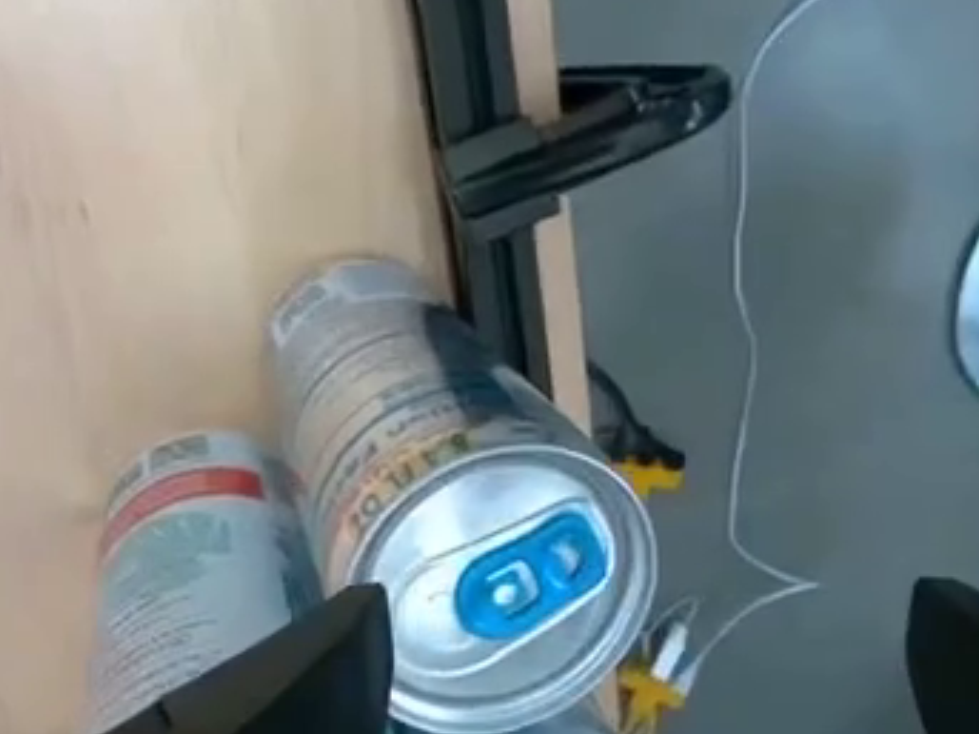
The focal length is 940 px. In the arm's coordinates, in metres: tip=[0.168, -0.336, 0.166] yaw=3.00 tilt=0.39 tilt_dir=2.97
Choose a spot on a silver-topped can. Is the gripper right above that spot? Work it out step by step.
Silver-topped can: pixel (472, 509)
Where the gripper would land: (522, 512)
Gap right in the image ≈ -0.008 m
Gap up in the image ≈ 0.001 m
Image right, in the arm's axes = (cos(yaw), sin(yaw)) = (cos(3.00), sin(3.00)) = (-0.990, 0.141)
Image up, in the arm's axes = (-sin(yaw), cos(yaw)) = (-0.141, -0.990)
Move = gap right × image right + gap up × image up = -0.008 × (-0.990, 0.141) + 0.001 × (-0.141, -0.990) = (0.008, -0.002) m
Goal = tip + move = (0.168, -0.336) + (0.008, -0.002) = (0.176, -0.338) m
Length of the move = √(0.008² + (-0.002)²) = 0.008 m
Lined up (within 0.02 m)? 0.008 < 0.02, so yes
